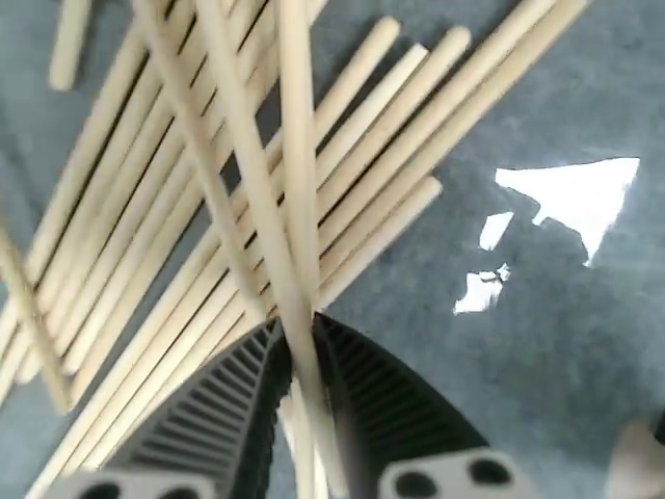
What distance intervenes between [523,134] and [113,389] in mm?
159

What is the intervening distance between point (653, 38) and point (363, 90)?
7.2cm

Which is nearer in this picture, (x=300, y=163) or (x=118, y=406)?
(x=300, y=163)

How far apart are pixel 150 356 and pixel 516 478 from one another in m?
0.128

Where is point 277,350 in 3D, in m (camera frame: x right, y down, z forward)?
(-0.013, 0.025, 0.115)

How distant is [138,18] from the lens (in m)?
0.120

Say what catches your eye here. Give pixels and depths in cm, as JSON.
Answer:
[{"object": "wooden chopstick", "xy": [259, 198], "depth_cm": 11.1}]

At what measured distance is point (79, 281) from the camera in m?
0.153

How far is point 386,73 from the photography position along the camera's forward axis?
4.81 inches

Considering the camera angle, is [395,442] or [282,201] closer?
[395,442]

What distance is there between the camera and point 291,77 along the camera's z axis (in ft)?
0.348

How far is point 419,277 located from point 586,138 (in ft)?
0.193

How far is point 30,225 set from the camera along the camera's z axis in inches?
5.90

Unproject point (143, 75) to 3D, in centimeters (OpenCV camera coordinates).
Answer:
(-5.0, -4.7, 12.6)

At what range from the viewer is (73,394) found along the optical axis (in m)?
0.174

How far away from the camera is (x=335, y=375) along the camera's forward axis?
0.105 metres

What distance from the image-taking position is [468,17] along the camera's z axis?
11.6 centimetres

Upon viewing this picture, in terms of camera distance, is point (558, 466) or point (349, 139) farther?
point (558, 466)
